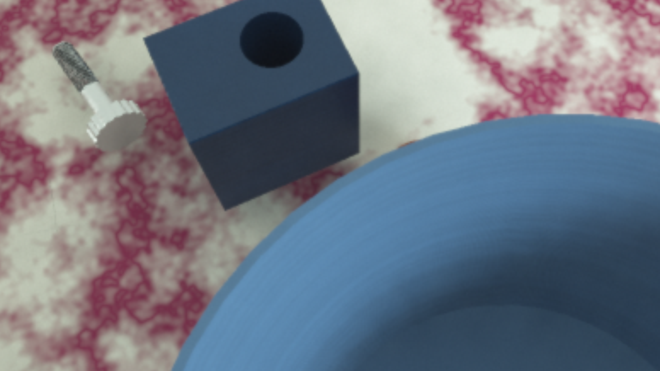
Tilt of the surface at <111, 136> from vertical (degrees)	0 deg
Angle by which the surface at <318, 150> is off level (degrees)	90 deg
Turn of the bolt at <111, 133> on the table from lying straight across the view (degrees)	54 deg
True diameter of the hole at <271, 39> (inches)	0.9 inches
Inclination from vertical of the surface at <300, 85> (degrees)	88 deg
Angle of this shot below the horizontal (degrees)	69 deg
